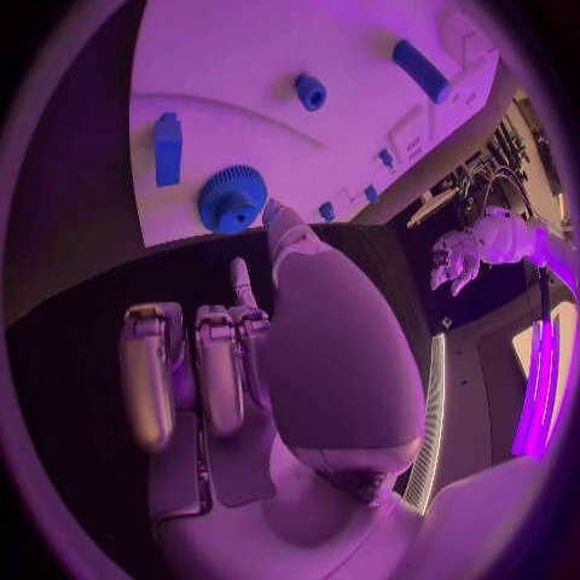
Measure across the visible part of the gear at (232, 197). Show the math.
True size ≈ 4.5 cm
Opposite edges: (232, 167), (232, 233)
Size in the image = 233 − 167 = 66 px
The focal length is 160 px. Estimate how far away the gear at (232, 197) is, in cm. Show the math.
Distance = focal length × true size / size in the image = 160 × 4.5 / 66 = 10.9 cm
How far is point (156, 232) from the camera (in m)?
0.111
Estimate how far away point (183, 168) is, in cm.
8.2
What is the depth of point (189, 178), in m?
0.091
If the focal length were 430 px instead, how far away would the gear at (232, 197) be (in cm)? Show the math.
Distance = focal length × true size / size in the image = 430 × 4.5 / 66 = 29.3 cm
